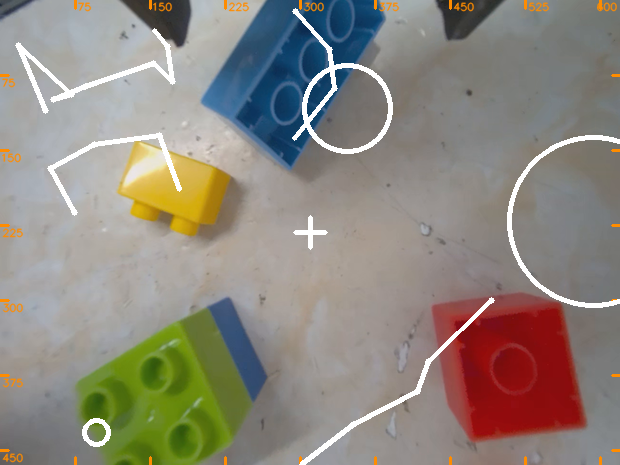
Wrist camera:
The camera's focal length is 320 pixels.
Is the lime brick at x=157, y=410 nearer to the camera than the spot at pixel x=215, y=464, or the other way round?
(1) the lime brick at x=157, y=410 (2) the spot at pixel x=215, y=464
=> 1
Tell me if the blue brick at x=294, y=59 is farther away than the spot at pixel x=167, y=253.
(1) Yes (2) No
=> 2
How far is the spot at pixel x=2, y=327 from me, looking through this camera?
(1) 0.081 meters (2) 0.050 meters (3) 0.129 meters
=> 3
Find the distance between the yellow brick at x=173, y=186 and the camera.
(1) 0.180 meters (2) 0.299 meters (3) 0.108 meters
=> 3
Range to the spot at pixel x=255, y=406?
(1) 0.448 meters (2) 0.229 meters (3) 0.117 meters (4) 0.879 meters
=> 3
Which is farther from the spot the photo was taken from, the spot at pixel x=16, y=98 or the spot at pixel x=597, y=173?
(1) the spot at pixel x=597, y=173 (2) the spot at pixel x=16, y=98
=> 2
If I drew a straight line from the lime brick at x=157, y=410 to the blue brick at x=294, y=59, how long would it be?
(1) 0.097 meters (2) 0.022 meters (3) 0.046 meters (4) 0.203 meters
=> 1
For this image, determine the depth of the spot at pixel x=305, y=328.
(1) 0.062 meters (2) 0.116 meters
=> 2
